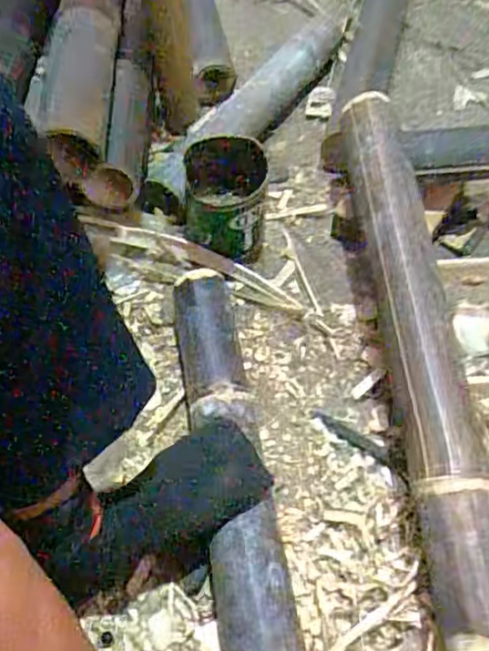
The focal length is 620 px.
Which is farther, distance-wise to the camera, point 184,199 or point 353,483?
point 184,199

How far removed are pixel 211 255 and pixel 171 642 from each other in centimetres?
44.2

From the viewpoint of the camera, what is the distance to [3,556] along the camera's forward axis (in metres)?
0.291

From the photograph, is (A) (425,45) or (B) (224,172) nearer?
(B) (224,172)

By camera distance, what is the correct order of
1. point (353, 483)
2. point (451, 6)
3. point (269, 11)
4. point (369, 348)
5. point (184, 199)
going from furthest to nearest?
point (269, 11) > point (451, 6) > point (184, 199) > point (369, 348) > point (353, 483)

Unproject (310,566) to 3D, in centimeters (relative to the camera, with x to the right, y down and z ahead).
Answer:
(6.5, 23.5, 58.9)

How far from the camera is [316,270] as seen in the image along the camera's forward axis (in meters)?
0.780

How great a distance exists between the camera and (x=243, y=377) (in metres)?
0.696

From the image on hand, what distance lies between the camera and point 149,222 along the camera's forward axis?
0.790 meters

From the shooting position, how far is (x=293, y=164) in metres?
0.875

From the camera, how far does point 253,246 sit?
784mm

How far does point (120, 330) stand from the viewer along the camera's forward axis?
45.1 centimetres

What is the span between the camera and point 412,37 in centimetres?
98.6

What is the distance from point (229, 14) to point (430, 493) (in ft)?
3.458

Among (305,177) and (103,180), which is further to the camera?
(305,177)

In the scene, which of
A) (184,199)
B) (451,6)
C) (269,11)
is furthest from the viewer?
(269,11)

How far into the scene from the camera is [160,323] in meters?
0.745

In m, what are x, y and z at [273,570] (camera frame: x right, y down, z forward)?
(0.024, 0.203, 0.501)

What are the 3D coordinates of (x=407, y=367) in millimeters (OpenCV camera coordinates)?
(178, 47, 685)

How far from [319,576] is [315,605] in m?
0.027

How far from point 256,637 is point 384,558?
0.166 meters

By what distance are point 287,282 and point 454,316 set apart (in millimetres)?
197

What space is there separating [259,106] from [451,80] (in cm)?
32.0
